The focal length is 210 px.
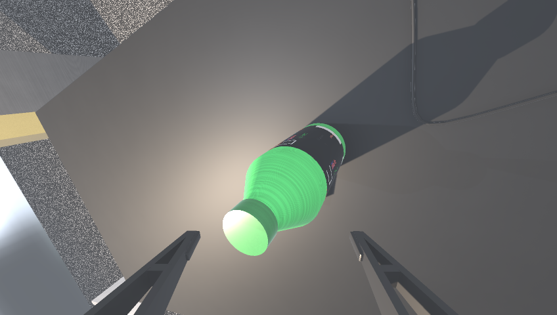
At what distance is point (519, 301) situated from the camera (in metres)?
0.227

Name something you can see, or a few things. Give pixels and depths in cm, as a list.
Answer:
- bottle (285, 188): 13.7 cm

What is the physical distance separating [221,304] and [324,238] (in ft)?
1.085

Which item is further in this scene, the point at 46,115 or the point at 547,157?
the point at 46,115

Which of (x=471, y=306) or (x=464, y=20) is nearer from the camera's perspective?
(x=464, y=20)

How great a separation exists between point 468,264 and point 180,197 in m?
0.436

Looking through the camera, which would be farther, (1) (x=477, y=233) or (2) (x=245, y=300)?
(2) (x=245, y=300)

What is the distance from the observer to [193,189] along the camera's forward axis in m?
0.389

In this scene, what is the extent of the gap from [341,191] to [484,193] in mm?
137

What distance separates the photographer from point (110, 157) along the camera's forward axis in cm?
47.1

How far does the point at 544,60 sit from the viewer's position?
16.6 cm

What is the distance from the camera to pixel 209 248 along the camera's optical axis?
1.401ft

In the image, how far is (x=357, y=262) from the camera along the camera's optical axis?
0.294 m

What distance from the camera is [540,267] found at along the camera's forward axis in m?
0.210

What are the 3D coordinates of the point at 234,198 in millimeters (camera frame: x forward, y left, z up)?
(353, 72, -68)

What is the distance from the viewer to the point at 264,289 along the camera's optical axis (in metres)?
0.397

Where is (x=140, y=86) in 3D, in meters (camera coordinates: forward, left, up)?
(0.360, 0.231, 0.119)

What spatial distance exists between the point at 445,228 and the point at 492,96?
139 mm
